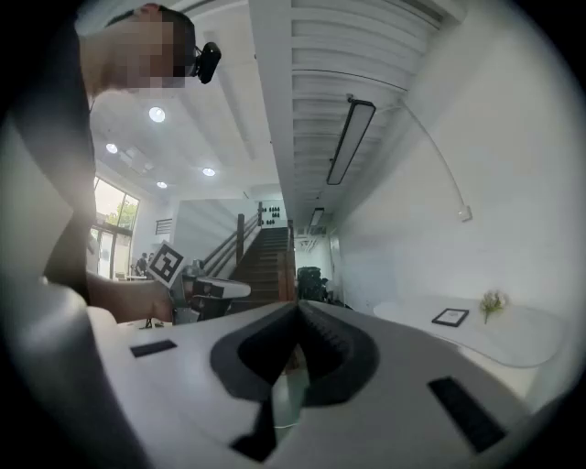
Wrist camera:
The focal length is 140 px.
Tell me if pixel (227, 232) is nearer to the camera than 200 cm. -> no
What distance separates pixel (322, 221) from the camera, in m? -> 4.43 m, roughly.
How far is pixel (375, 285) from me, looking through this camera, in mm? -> 1861 mm from the camera.
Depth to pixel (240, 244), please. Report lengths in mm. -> Estimated at 3579 mm.
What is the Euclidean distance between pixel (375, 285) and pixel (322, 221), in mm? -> 2847 mm or so.
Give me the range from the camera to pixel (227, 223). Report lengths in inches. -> Roughly 123 in from the viewpoint.
